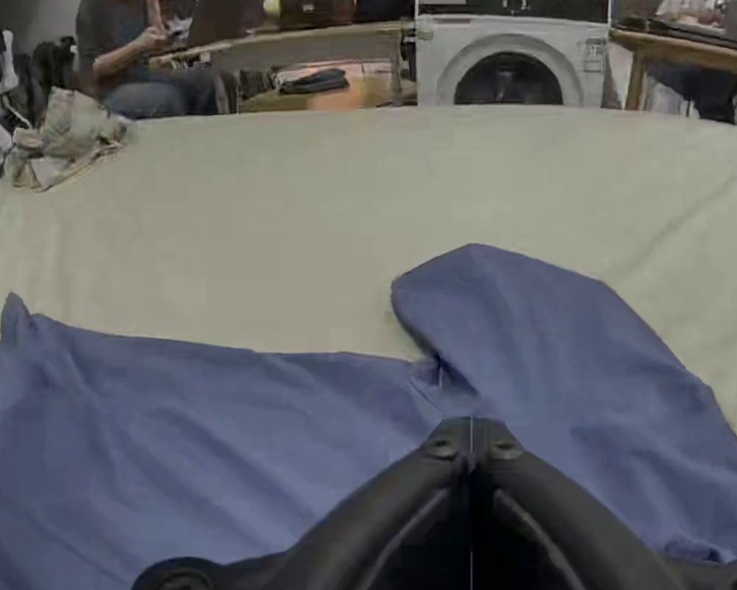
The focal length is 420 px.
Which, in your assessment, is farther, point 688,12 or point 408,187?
point 688,12

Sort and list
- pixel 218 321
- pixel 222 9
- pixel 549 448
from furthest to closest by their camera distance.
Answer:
1. pixel 222 9
2. pixel 218 321
3. pixel 549 448

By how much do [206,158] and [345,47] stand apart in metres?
0.760

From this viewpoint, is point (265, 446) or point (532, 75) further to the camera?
point (532, 75)

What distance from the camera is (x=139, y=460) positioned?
0.247 metres

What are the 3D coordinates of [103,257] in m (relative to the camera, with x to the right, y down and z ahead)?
(-0.328, -0.034, 0.453)

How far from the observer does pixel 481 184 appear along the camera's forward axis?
19.13 inches

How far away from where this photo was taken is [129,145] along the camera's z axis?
854 mm

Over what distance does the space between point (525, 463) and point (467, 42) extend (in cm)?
124.8

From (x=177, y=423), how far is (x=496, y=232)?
0.328 m

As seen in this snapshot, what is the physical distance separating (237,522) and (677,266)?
402 mm

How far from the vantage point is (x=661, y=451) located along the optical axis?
0.190m

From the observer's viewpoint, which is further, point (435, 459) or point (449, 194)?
point (449, 194)

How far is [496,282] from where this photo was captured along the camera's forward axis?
0.292 meters

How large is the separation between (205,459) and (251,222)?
0.294m

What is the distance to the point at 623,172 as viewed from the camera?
0.473 m

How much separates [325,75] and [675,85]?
1.808 m

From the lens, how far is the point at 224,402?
279mm

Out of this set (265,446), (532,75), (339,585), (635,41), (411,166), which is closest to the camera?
(339,585)

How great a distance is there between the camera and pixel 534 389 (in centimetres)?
24.6

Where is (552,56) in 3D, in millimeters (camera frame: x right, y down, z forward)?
(513, -696, 993)

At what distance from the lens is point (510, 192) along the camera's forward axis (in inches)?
18.07

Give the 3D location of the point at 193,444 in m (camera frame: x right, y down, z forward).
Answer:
(-0.118, 0.098, 0.255)
